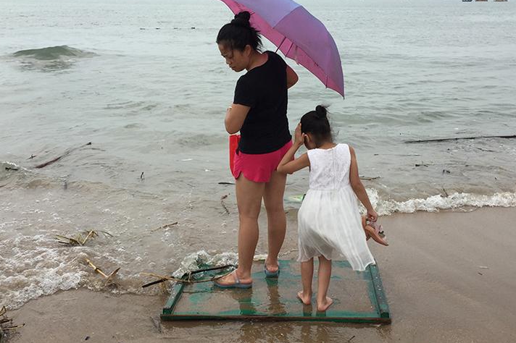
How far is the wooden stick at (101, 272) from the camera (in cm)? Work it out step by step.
Edge pixels: (84, 260), (119, 270)
True size ~ 33.0 cm
Size in pixels = sqrt((119 - 84)**2 + (270 - 260)**2) = 36 px
Focal length ~ 490 px
Distance from the camera = focal length * true size / size in pixels = 490 * 33.0 / 36 = 449.2 cm
